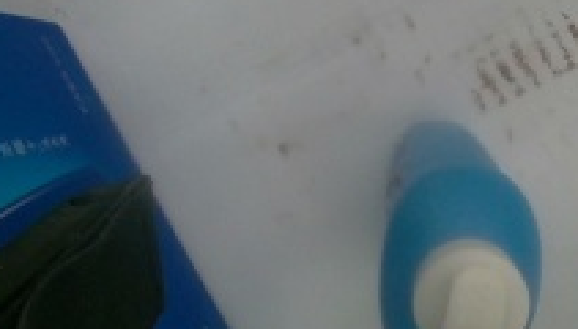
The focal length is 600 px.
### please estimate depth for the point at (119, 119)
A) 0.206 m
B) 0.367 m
B)

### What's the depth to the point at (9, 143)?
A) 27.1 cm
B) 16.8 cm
A)

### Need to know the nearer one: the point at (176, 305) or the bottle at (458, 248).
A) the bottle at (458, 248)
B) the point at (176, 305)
A)

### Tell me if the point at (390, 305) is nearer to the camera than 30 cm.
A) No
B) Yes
B)

